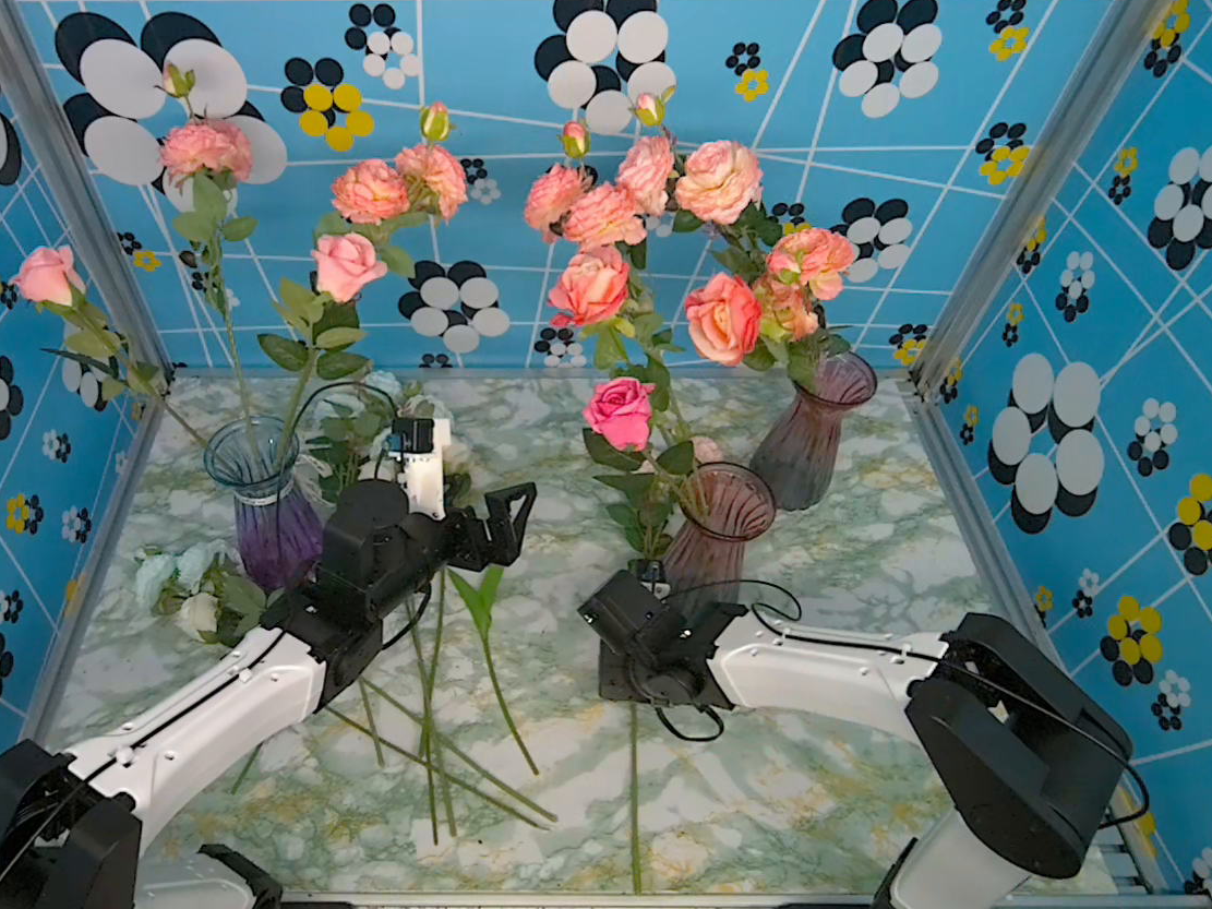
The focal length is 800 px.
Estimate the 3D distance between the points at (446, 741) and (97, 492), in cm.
60.3
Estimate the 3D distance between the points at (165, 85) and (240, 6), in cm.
13.3
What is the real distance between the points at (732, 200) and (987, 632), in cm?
43.1
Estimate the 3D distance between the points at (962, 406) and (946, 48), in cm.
51.5
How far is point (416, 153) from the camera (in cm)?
75.0
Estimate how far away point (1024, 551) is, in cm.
106.6
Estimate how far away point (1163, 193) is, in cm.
83.1
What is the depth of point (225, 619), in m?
0.93
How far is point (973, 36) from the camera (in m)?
0.88
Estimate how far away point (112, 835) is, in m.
0.41
